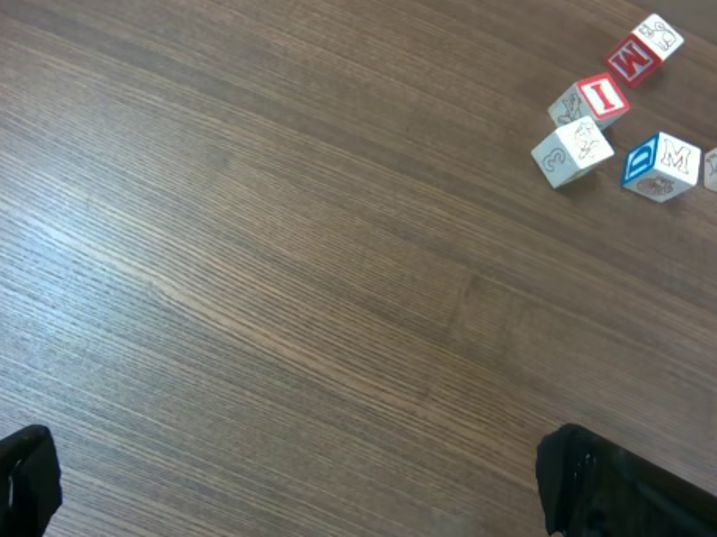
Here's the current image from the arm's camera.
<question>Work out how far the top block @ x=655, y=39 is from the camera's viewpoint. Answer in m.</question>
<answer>~0.354 m</answer>
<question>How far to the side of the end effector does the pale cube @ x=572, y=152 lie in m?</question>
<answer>Right by 0.167 m</answer>
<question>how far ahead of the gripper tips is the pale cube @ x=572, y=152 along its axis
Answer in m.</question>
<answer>~0.246 m</answer>
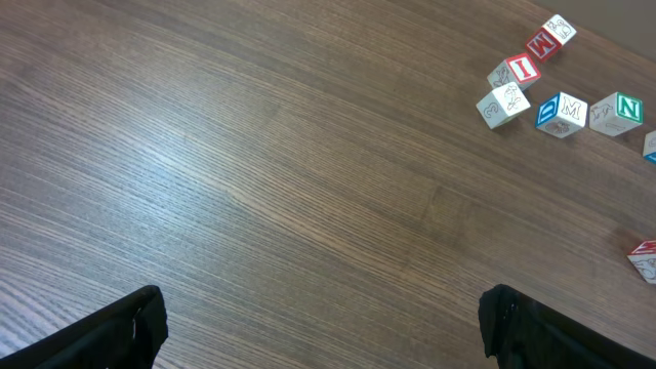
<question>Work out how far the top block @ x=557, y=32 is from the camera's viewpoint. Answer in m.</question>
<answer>~0.349 m</answer>
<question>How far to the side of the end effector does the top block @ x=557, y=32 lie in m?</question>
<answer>Right by 0.242 m</answer>
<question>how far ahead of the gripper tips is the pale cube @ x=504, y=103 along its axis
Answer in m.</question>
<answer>~0.245 m</answer>
